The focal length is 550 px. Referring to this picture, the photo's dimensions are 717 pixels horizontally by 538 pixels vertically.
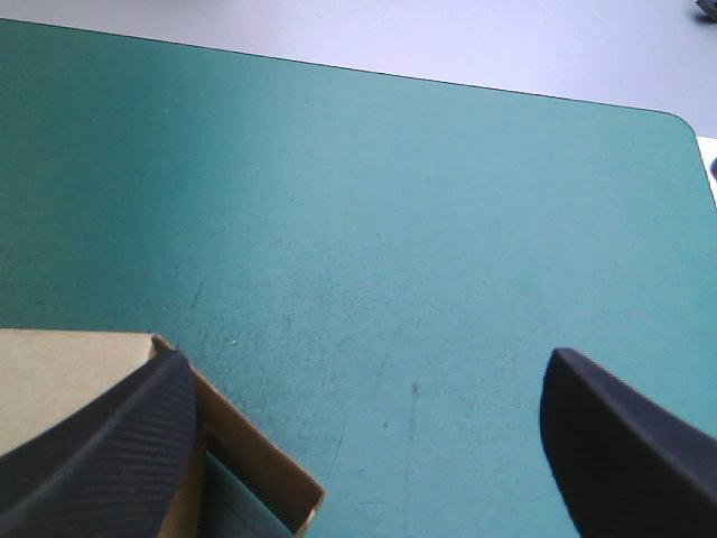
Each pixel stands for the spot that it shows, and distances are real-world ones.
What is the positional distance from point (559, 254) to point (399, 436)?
239 millimetres

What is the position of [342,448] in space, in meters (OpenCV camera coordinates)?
(-0.011, 0.155, 0.419)

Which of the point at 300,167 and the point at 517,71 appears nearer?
the point at 300,167

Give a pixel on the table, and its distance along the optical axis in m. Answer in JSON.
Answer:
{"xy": [672, 124], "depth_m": 0.650}

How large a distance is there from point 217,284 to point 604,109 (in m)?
0.482

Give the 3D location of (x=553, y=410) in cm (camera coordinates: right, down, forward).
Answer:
(4.0, 3.4, 11.4)

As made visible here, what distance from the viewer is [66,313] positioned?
1.449ft

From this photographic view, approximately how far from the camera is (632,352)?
496 millimetres

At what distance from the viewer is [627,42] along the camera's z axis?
720 mm

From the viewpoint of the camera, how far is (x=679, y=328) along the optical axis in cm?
51.4

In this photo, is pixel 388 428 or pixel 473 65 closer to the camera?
pixel 388 428

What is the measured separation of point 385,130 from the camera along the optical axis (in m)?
0.588

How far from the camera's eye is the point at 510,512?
415 mm

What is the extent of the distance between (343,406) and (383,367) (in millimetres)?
47

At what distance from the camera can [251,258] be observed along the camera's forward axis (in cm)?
48.9

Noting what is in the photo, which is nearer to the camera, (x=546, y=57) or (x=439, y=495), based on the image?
(x=439, y=495)

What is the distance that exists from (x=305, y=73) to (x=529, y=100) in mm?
258

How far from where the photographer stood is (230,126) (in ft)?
1.843
